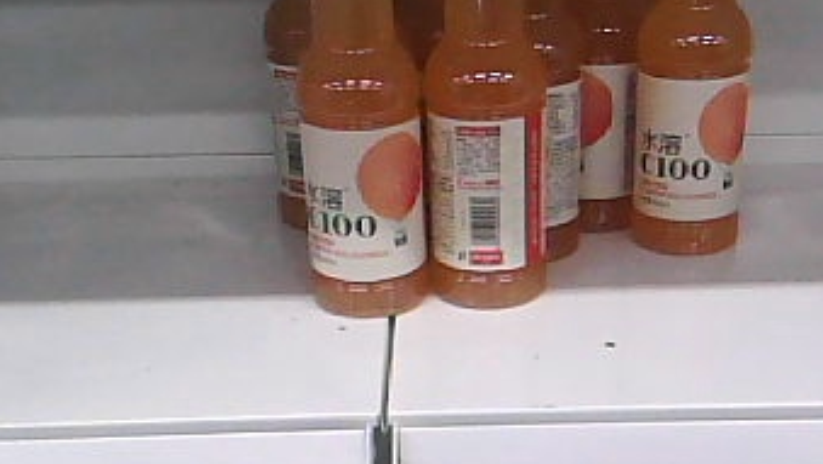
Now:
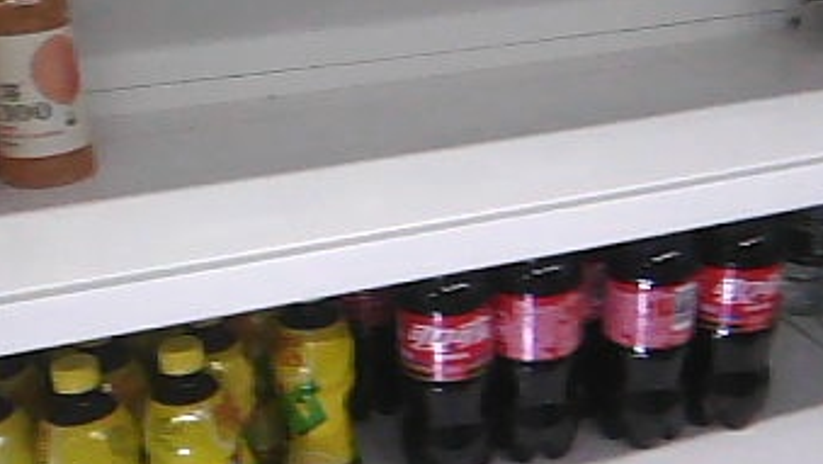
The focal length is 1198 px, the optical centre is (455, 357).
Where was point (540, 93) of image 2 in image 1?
out of view
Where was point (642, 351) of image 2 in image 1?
out of view
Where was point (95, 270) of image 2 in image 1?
[773, 387]
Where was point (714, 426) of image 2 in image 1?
out of view
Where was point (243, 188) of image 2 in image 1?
out of view
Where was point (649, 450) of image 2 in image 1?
out of view
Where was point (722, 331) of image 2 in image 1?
out of view
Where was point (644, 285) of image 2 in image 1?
out of view
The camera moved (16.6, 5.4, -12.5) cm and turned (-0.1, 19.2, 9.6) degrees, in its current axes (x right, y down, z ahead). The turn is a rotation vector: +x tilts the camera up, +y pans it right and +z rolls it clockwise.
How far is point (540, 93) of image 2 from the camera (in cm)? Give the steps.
In image 1: out of view, so can't triangulate
Estimated depth ≈ 101.1 cm
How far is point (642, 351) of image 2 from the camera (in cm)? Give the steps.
In image 1: out of view, so can't triangulate
Estimated depth ≈ 100.8 cm
